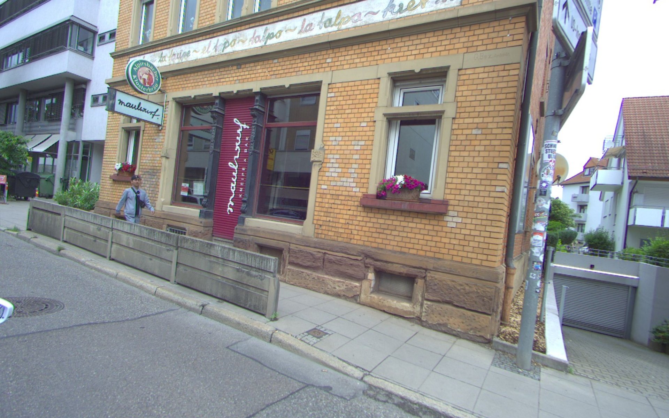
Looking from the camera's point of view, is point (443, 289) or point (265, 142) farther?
point (265, 142)

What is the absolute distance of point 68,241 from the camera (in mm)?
7684

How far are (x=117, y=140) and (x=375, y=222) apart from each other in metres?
8.64

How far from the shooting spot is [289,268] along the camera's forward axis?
6.45 m

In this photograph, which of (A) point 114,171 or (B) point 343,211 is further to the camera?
(A) point 114,171

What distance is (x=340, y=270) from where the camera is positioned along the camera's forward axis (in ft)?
19.3

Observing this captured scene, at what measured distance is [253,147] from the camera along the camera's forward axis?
7286 mm

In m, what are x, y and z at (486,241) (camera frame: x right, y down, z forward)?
(2.11, 0.32, 4.82)

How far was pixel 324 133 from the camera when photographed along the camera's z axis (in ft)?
20.7

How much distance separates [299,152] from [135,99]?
5.54m

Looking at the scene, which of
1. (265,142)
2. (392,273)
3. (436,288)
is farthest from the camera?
(265,142)

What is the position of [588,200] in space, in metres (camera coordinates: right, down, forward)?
(37.45, -2.55, 50.96)

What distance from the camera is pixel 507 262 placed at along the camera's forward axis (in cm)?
532

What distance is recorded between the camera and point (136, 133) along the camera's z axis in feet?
33.5

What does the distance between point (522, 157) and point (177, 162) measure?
26.0 ft

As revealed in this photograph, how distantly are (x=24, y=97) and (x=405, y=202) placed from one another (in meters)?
31.2

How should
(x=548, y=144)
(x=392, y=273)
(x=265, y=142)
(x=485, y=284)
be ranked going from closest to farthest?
(x=548, y=144) → (x=485, y=284) → (x=392, y=273) → (x=265, y=142)

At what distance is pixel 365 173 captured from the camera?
5.85 meters

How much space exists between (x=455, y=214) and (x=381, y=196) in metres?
1.19

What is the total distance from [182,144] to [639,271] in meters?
18.9

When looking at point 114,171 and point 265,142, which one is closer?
point 265,142

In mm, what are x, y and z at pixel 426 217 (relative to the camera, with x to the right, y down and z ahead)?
(1385, -8, 5245)

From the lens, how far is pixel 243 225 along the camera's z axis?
23.7ft
